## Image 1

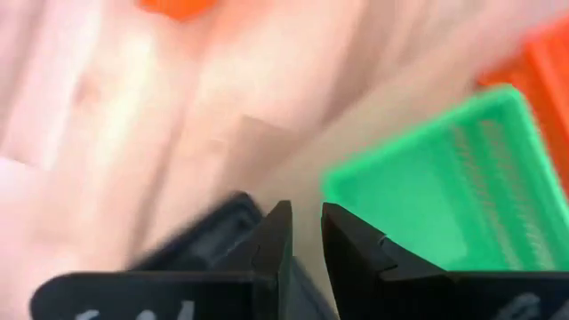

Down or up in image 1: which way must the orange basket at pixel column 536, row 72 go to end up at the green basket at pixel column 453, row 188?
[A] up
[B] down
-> [B] down
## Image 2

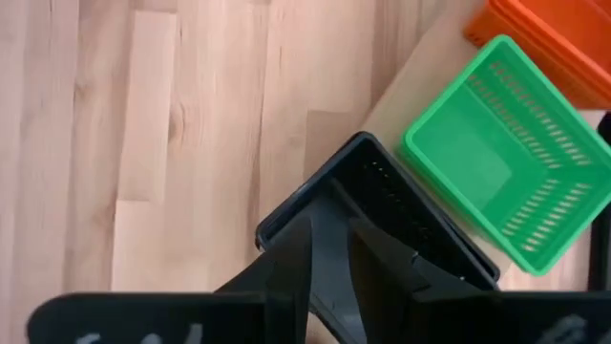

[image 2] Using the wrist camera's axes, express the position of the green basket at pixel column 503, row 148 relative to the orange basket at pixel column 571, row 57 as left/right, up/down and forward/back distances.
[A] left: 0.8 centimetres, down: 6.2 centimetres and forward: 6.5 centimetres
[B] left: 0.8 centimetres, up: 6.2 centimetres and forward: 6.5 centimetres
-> [A] left: 0.8 centimetres, down: 6.2 centimetres and forward: 6.5 centimetres
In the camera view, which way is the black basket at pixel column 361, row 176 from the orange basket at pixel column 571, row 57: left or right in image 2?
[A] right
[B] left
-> [B] left
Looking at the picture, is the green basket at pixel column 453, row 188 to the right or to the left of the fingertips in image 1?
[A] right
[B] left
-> [A] right
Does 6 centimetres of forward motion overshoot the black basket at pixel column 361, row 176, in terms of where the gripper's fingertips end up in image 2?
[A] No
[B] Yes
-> [A] No
